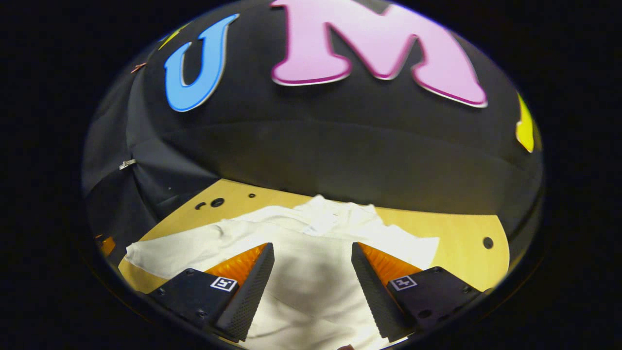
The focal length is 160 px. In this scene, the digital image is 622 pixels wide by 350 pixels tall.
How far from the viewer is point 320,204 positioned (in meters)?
0.411

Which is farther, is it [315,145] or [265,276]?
[315,145]

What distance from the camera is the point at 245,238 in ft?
0.933

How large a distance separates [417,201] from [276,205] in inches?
14.84

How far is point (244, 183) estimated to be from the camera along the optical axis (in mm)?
508

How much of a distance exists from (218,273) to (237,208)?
0.351 metres

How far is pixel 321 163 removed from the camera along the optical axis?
328mm

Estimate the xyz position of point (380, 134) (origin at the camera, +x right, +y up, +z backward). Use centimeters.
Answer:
(11.8, 8.6, -23.7)

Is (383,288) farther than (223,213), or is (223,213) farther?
(223,213)

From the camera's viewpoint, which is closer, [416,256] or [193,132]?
[416,256]

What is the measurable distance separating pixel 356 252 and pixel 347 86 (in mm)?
240

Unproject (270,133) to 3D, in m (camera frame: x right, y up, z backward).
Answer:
(-0.083, 0.105, -0.294)

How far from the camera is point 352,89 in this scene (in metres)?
0.190

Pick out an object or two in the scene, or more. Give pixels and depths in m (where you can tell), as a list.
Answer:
- white long-sleeved garment (311, 272): 0.227 m
- light wooden table (466, 229)

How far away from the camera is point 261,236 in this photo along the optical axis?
0.297 m

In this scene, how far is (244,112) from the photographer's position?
10.38 inches

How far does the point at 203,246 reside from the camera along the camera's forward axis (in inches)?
9.85

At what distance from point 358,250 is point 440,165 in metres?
0.265
